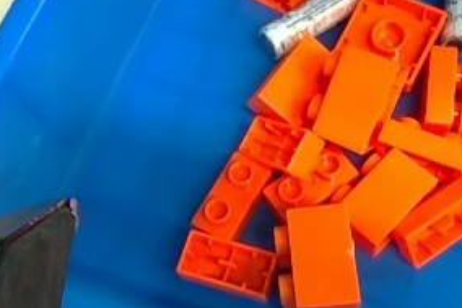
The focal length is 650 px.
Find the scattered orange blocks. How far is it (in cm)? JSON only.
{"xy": [370, 180], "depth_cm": 20.1}
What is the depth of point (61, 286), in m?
0.093
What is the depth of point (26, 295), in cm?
7.9
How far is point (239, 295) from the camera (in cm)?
20.8
